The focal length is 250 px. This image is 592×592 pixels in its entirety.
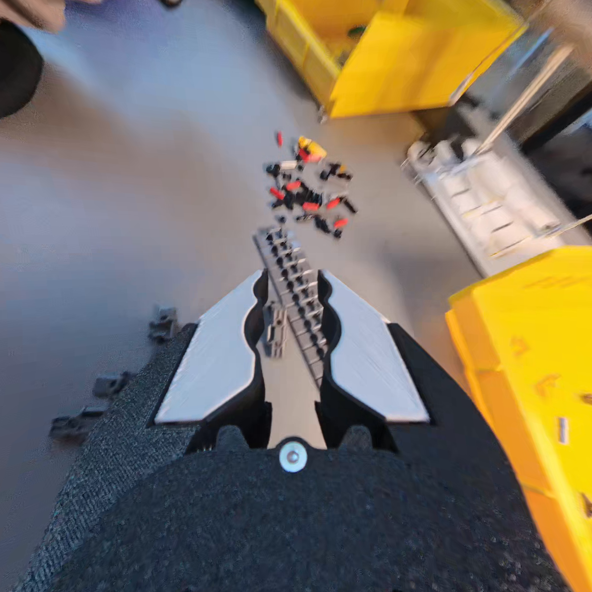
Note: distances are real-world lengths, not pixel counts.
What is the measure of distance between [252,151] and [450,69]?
30.6cm

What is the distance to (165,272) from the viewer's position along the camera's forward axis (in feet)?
0.632

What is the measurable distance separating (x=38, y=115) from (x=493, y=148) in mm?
580

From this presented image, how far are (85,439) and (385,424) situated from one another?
0.574ft

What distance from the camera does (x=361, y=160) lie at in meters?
0.304

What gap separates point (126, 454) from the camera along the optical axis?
5.5cm

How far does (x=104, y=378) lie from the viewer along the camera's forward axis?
0.512ft

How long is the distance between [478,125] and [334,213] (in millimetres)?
374

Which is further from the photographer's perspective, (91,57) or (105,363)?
(91,57)

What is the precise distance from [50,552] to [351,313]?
9.3 cm

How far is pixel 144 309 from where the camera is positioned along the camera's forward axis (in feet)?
0.588

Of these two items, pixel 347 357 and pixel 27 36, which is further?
pixel 27 36

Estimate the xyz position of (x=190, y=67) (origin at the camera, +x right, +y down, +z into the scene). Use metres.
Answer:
(-0.122, -0.264, 0.287)

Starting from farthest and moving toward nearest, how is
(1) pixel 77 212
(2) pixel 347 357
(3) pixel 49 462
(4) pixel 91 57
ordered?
(4) pixel 91 57
(1) pixel 77 212
(3) pixel 49 462
(2) pixel 347 357

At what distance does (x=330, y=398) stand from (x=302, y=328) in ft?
0.424

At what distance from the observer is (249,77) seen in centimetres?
30.8

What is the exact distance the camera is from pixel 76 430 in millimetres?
140

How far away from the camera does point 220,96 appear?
0.282 meters

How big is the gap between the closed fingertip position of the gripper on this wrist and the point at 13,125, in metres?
0.268

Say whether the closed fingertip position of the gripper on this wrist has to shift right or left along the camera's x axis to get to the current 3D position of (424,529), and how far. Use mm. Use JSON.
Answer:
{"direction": "right", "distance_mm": 22}

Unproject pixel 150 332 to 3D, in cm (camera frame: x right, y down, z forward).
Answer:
(-10.1, 2.5, 17.3)

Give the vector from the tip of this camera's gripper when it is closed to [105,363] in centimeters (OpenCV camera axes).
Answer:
(-12.4, 5.8, 0.9)

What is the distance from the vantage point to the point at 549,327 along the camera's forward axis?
0.891ft

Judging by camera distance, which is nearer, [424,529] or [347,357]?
[424,529]

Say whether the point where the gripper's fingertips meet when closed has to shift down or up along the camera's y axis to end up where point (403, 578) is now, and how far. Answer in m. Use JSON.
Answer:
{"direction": "down", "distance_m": 0.057}

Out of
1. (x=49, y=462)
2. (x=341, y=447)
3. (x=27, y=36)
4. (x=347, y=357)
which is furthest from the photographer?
(x=27, y=36)

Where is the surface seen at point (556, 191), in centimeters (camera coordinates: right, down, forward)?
(166.8, -66.6, 158.9)
